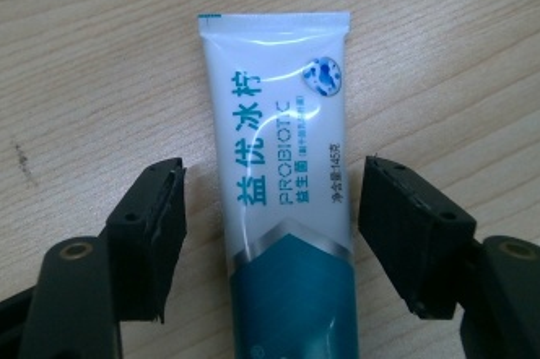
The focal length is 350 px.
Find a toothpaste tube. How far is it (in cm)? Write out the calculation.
Location: (274, 52)
Edge pixels: (221, 188), (348, 184)
Apparent size = sqrt((348 - 221)**2 + (188 - 184)**2) = 127 px
True size ~ 3.5 cm
Distance from the camera = focal length * true size / apparent size = 350 * 3.5 / 127 = 9.6 cm
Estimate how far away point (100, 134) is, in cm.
11.7
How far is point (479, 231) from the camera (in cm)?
10.9
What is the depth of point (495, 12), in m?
0.113
